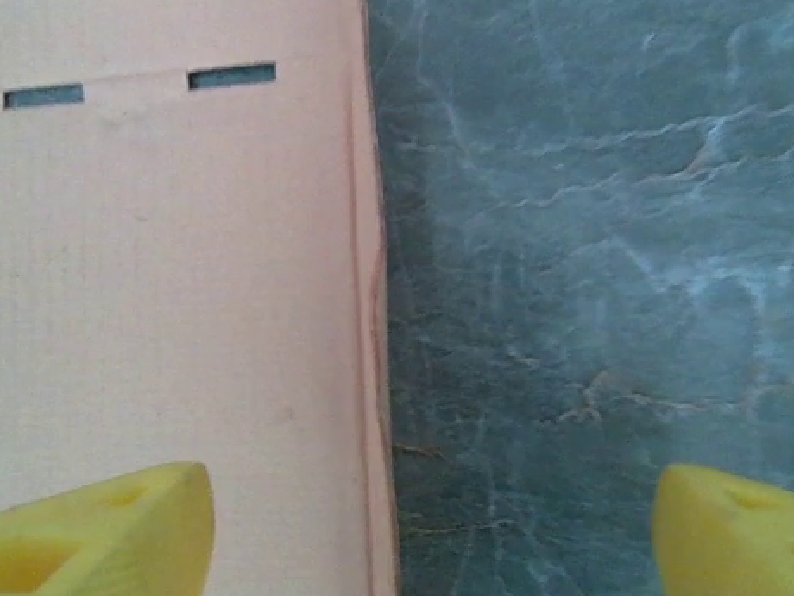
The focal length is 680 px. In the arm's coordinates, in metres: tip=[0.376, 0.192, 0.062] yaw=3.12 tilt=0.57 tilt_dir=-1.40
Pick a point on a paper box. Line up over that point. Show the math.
Paper box: at (128, 246)
Spot straight below the gripper: (462, 436)
Offset right in the picture: about -0.074 m
Offset up in the picture: about 0.039 m
Picture right, in the arm's axes = (cos(yaw), sin(yaw)) = (cos(3.12), sin(3.12)) = (-1.000, 0.022)
Picture up, in the arm's axes = (-sin(yaw), cos(yaw)) = (-0.022, -1.000)
Move = offset right * picture right + offset up * picture up = -0.074 * (-1.000, 0.022) + 0.039 * (-0.022, -1.000) = (0.073, -0.041) m
Target = tip + move = (0.376, 0.192) + (0.073, -0.041) = (0.449, 0.151) m
Length of the move = sqrt(0.073^2 + (-0.041)^2) = 0.084 m
Already lined up (within 0.02 m)? 0.084 >= 0.02, so no
